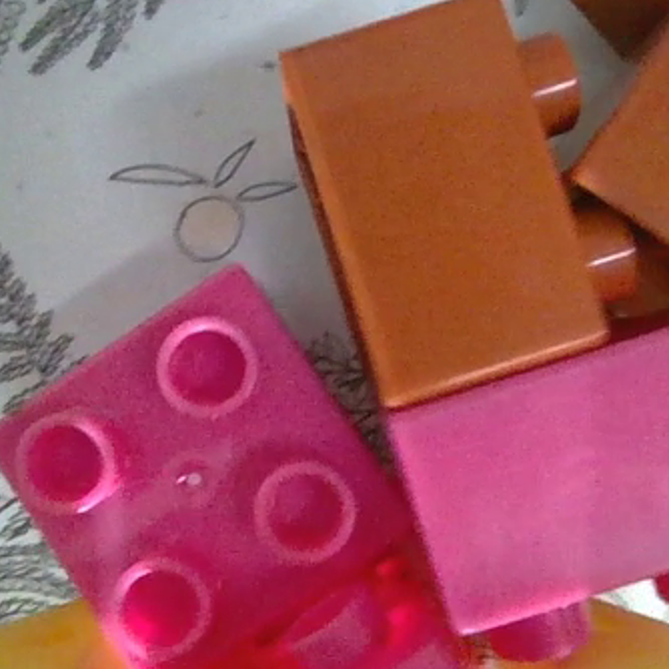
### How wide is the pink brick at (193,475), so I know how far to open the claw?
approximately 30 mm

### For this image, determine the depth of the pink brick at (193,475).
approximately 74 mm

